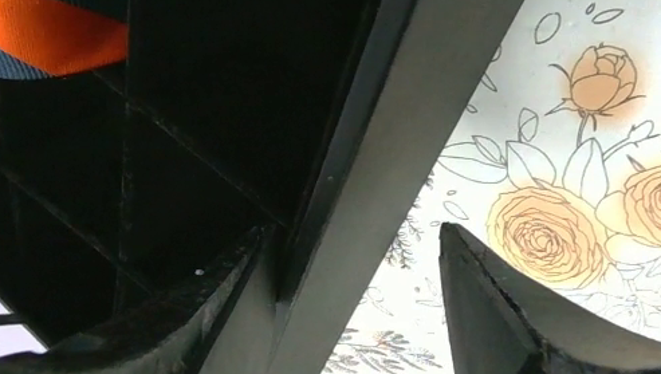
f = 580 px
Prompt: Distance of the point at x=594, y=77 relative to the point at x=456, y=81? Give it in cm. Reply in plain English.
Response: About 3.9 cm, straight-line.

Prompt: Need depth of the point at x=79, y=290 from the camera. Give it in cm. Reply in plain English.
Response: 28.6 cm.

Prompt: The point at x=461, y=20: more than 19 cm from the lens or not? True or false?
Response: False.

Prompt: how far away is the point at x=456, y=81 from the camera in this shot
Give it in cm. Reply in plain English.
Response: Looks like 13.9 cm.

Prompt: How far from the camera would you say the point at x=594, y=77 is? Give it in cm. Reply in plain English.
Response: Approximately 14.7 cm.

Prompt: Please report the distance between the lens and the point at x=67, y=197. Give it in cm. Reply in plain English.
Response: I'd estimate 24.1 cm.

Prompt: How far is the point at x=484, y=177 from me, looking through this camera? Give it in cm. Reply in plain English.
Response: The camera is 18.3 cm from the point at x=484, y=177.

